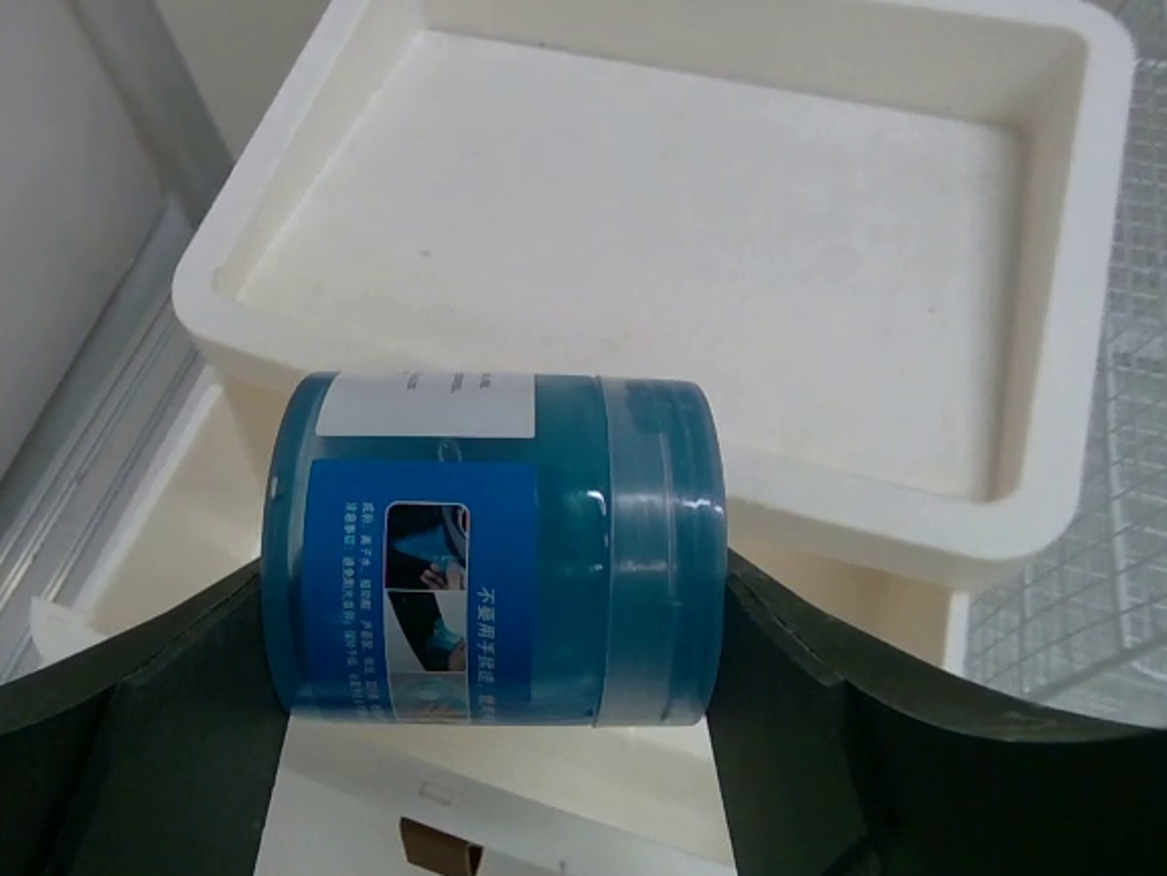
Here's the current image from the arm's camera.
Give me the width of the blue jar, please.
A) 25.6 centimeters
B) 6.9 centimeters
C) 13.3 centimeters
B) 6.9 centimeters
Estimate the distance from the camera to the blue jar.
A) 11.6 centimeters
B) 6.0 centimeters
A) 11.6 centimeters
